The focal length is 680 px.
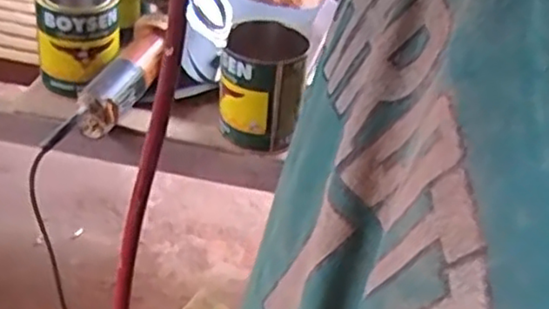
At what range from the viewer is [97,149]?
877mm

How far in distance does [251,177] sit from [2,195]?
1.21 m

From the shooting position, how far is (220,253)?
177.8cm

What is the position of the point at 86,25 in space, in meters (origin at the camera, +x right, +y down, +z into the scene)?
(-0.236, -0.162, 0.847)

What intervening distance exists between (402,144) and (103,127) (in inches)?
24.59

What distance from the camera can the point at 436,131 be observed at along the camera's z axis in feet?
0.74

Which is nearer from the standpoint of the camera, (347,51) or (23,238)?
(347,51)

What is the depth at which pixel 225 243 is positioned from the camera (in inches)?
70.70

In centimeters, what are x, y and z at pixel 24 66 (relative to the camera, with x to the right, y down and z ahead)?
(-65.1, -22.9, 175.1)

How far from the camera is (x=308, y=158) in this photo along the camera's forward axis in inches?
13.47

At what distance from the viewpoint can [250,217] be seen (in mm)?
1870

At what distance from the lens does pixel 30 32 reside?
6.073ft

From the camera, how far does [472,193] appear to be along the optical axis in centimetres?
20.7

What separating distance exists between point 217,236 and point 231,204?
0.358 feet

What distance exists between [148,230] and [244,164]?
1.04m

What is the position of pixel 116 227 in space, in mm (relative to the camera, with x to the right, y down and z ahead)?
(-450, 208, 1913)

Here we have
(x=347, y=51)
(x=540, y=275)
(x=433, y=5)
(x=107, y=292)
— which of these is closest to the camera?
(x=540, y=275)

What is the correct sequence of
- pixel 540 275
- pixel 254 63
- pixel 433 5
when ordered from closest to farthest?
pixel 540 275
pixel 433 5
pixel 254 63

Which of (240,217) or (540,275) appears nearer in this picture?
(540,275)

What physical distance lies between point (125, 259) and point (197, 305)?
1199mm

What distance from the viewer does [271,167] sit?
2.799 feet

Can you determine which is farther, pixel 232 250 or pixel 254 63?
pixel 232 250

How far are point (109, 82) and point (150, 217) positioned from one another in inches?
41.17
